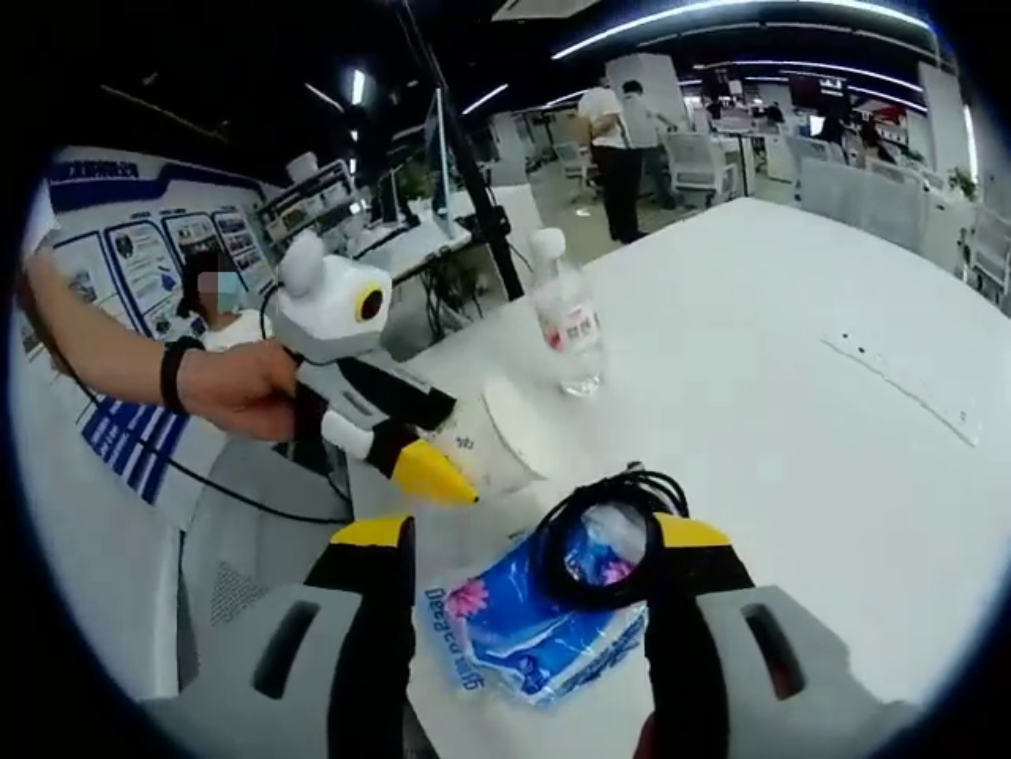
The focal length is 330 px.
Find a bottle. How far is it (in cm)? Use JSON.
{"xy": [563, 304], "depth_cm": 28.9}
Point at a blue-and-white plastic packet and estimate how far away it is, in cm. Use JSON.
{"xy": [499, 631], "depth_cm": 16.7}
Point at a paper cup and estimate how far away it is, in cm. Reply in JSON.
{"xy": [496, 438], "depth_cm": 17.6}
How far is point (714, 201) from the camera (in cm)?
228.0
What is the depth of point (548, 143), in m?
4.239
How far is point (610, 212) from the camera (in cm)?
248.2
